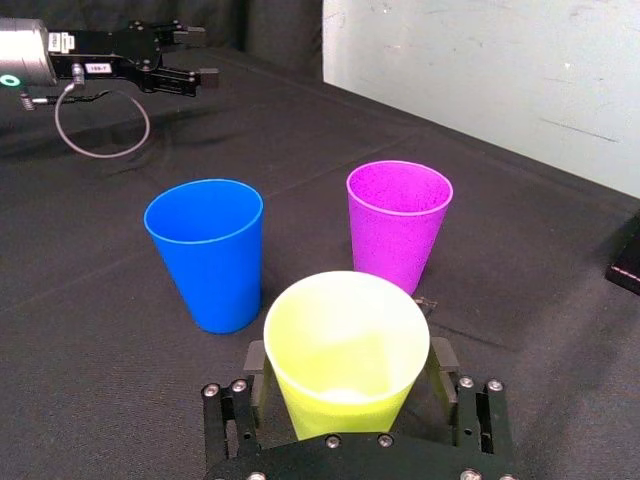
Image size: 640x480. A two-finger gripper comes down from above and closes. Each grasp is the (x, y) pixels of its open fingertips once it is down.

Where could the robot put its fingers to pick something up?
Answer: [[137, 265], [283, 235]]

